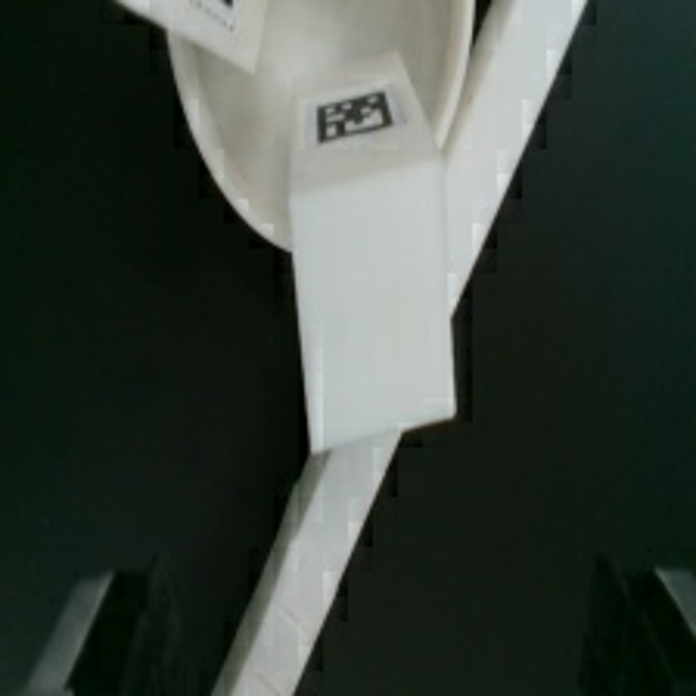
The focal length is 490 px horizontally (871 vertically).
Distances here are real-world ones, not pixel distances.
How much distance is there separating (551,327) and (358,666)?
4.91 inches

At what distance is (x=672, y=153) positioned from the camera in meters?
0.205

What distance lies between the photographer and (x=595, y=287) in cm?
21.2

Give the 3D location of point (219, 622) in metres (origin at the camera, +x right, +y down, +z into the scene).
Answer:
(-0.062, 0.073, 0.227)

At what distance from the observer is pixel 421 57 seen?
180 mm

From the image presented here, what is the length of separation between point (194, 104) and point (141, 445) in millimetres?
95

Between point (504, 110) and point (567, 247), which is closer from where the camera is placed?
point (504, 110)

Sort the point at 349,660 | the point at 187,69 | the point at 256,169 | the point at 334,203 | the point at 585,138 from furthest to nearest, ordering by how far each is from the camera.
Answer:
the point at 349,660 → the point at 585,138 → the point at 256,169 → the point at 187,69 → the point at 334,203

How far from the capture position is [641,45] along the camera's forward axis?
0.648 feet

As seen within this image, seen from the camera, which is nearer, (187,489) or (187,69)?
(187,69)

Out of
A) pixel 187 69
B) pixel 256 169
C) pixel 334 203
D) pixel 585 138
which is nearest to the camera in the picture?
pixel 334 203

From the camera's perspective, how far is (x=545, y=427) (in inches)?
8.69

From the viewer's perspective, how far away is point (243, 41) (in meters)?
0.147

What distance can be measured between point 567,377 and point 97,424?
203mm

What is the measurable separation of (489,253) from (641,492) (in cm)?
10.0

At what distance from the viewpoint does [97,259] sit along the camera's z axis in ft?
0.650

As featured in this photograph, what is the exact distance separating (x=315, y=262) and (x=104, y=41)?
12.6 centimetres

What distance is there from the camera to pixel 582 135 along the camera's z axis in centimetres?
20.2

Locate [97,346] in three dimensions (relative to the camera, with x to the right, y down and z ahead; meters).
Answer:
(-0.105, 0.001, 0.204)

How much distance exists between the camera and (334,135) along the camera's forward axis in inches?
5.11

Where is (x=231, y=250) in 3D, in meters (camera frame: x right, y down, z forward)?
(-0.050, -0.021, 0.201)

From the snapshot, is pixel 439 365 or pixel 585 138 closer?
pixel 439 365

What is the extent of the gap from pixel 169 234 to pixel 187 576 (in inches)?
3.43
